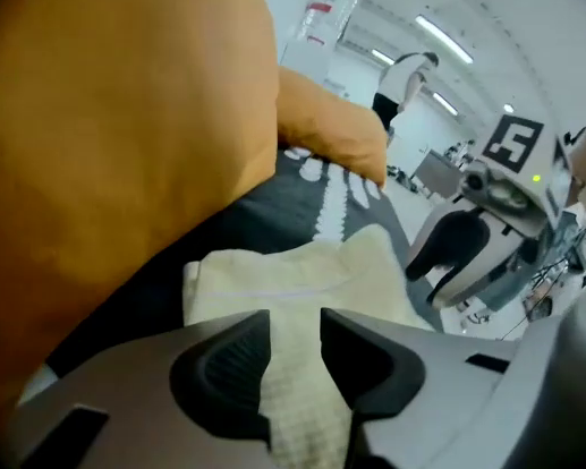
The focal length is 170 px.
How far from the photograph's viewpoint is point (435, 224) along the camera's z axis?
0.155 m

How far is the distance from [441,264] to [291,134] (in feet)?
1.438

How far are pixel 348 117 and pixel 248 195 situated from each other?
1.460 ft

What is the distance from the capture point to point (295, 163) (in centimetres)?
39.3

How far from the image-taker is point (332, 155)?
47.1cm

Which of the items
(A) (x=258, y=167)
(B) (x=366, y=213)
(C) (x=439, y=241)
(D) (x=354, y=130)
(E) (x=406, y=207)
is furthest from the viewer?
(E) (x=406, y=207)

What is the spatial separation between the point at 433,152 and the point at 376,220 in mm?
3735

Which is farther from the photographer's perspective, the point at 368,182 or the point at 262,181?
the point at 368,182

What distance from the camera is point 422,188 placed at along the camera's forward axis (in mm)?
2796

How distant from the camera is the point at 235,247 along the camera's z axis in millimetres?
193

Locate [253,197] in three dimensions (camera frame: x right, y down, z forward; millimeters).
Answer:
(-61, -57, 258)

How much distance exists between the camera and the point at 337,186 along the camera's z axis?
376 mm

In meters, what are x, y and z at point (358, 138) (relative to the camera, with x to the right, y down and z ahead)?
(0.202, -0.293, 0.463)

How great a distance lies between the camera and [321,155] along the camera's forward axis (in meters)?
0.481

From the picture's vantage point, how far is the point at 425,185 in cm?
269.6

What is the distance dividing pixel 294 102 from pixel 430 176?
3.469 meters

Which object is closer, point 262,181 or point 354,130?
point 262,181
